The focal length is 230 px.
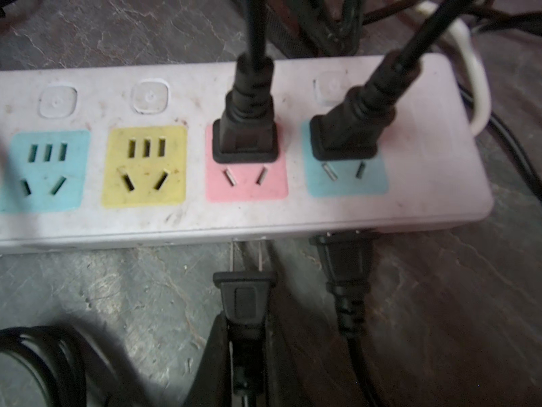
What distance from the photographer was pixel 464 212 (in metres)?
0.101

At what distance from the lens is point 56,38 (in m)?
0.136

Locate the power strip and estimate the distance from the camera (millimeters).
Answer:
(174, 219), 88 millimeters

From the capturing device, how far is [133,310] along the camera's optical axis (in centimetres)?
10.5

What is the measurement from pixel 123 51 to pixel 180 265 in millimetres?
134

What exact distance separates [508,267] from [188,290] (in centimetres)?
16.2

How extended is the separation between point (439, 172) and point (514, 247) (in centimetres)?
6.9

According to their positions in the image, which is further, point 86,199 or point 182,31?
point 182,31

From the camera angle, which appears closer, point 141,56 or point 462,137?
point 462,137

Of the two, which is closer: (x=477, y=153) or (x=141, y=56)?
(x=477, y=153)

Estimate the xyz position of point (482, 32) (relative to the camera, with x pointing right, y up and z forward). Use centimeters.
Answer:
(13.9, 10.6, 16.3)

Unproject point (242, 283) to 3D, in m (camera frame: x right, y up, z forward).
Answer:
(-0.011, -0.028, 0.085)

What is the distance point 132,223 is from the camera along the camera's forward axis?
0.086 meters

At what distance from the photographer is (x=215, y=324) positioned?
0.079 meters

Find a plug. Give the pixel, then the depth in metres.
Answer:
[242,296], 0.084 metres

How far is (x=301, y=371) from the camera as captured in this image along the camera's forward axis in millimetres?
107

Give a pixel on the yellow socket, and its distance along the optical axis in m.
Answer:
(144, 165), 0.091 m

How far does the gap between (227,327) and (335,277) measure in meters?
0.049

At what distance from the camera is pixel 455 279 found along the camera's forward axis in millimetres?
124

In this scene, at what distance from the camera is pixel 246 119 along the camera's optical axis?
3.10 inches
